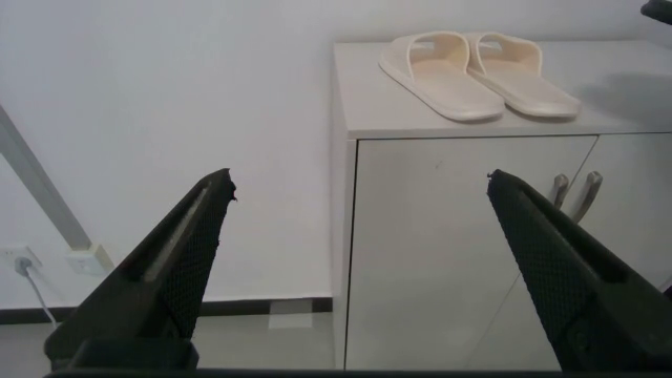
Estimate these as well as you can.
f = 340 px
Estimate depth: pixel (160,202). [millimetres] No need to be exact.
640
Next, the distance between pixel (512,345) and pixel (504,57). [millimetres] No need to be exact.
483
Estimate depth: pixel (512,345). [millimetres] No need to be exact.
587
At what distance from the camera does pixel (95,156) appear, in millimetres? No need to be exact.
575
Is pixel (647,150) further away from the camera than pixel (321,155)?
Nope
